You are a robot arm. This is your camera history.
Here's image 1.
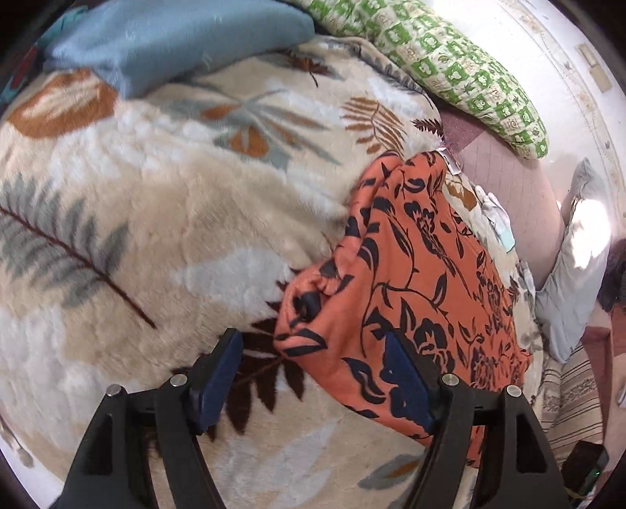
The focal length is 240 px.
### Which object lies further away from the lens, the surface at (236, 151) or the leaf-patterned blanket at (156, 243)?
surface at (236, 151)

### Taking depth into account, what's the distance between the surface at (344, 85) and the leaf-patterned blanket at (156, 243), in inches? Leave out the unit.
12.9

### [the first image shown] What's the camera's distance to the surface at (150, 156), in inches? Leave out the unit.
4.5

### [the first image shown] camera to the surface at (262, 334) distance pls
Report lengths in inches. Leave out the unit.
5.1

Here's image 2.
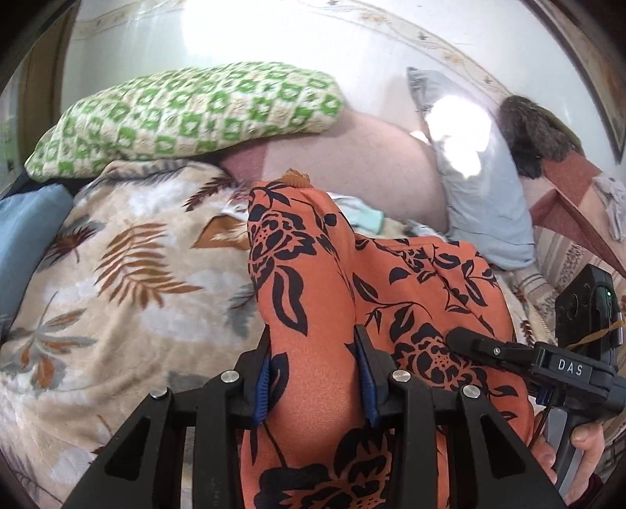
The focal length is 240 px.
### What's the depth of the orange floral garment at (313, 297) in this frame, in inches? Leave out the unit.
4.3

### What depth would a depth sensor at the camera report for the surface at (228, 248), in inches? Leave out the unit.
12.9

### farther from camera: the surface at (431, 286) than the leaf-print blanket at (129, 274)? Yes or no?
No.

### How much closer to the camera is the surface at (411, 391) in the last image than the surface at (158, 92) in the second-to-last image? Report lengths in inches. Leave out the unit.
2.2

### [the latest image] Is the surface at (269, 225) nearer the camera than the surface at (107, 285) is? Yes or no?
Yes.

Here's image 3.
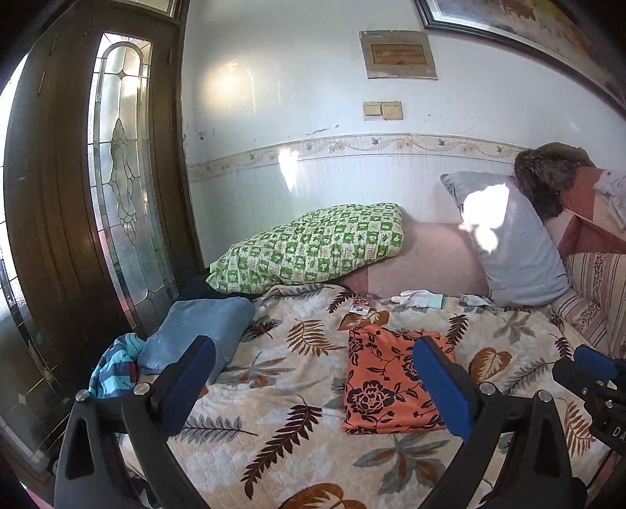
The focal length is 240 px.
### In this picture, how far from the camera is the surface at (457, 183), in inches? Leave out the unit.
30.6

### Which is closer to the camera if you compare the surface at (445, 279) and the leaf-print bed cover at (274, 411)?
leaf-print bed cover at (274, 411)

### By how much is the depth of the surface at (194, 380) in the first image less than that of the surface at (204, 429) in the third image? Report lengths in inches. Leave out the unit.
11.3

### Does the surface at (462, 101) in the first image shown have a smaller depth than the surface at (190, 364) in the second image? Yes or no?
No.

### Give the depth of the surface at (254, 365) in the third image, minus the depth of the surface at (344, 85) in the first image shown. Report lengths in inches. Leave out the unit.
10.8

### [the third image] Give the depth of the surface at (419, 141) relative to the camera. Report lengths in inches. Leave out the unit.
34.3

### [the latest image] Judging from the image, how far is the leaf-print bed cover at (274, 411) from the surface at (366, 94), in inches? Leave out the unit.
47.1

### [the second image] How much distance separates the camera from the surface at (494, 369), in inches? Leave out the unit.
4.8

